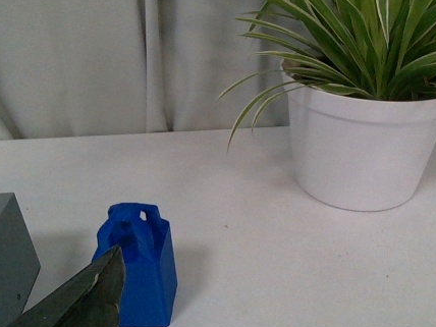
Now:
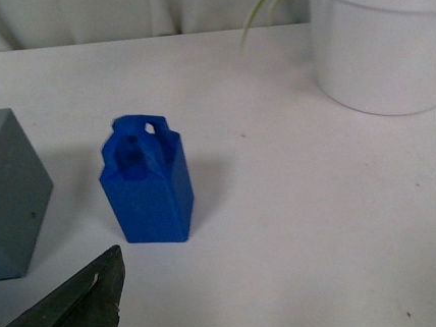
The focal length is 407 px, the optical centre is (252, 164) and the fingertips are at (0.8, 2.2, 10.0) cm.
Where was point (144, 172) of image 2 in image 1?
[134, 256]
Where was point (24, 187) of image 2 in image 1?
[15, 269]
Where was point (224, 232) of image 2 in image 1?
[205, 318]
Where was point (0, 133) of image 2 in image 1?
[1, 216]
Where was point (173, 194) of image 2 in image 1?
[160, 278]
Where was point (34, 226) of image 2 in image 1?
[18, 308]
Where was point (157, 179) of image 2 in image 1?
[146, 263]
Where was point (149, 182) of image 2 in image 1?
[139, 265]
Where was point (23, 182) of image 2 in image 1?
[15, 263]
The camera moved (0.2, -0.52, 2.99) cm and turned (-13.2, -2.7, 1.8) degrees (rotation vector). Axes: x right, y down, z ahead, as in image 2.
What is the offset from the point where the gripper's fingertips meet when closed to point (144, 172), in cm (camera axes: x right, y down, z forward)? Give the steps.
Same point in image 1: (134, 256)
Lens distortion: small
Without the rotation = (134, 256) rotated by (13.2, 2.7, -1.8) degrees = (159, 163)
Parallax in x = 159 - 144 = 15 px
Pixels from centre = 159 - 252 = -93 px
Depth = (focal length * move right - pixels from centre * move ahead) / parallax = (407 * 0.2 - (-93) * 2.99) / 15 = (81.4 - (-278.07)) / 15 = 359.47 / 15 = 24.0 cm
Right of the camera = (x - centre x) * depth / focal length = (144 - 252) * 24.0 / 407 = -6.4 cm
Down from the camera = (y - centre y) * depth / focal length = (172 - 164) * 24.0 / 407 = 0.5 cm
Offset = (right, down, depth) - fingertips = (-6.4, 0.5, 24.0) - (0.8, 2.2, 10.0) = (-7.2, -1.7, 14.0) cm
Between the fingers? no
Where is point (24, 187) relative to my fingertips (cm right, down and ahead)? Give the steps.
Same point in image 1: (15, 269)
Lens distortion: small
Without the rotation = (15, 269) rotated by (13.2, 2.7, -1.8) degrees = (49, 178)
Parallax in x = 49 - 24 = 25 px
Pixels from centre = 49 - 252 = -203 px
Depth = (focal length * move right - pixels from centre * move ahead) / parallax = (407 * 0.2 - (-203) * 2.99) / 25 = (81.4 - (-606.97)) / 25 = 688.37 / 25 = 27.5 cm
Right of the camera = (x - centre x) * depth / focal length = (24 - 252) * 27.5 / 407 = -15.4 cm
Down from the camera = (y - centre y) * depth / focal length = (187 - 164) * 27.5 / 407 = 1.6 cm
Offset = (right, down, depth) - fingertips = (-15.4, 1.6, 27.5) - (0.8, 2.2, 10.0) = (-16.2, -0.6, 17.5) cm
Between the fingers? no
